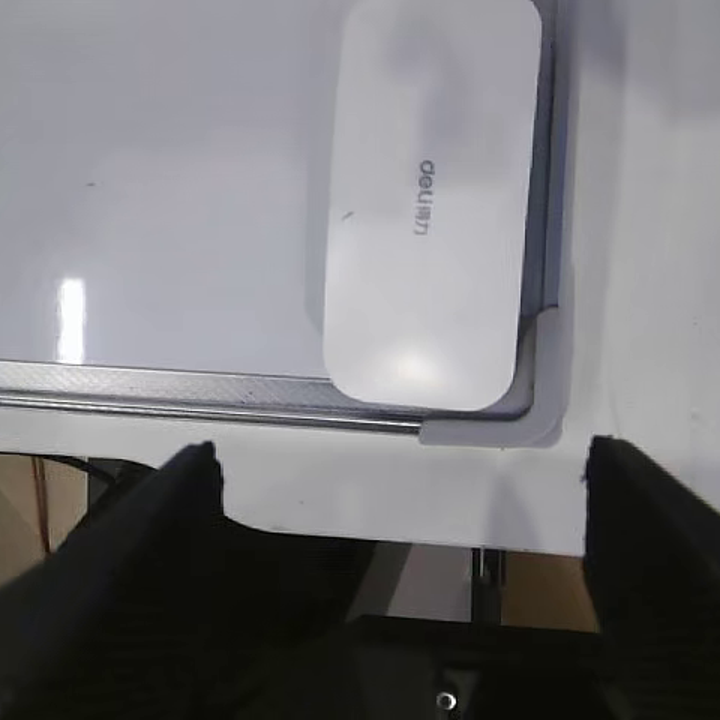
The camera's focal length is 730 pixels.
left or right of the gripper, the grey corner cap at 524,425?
right
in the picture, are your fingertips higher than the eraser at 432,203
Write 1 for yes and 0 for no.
0
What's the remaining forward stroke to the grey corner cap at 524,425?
~0.11 metres
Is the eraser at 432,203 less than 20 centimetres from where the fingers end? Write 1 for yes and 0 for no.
1
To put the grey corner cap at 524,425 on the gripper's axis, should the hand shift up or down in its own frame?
down
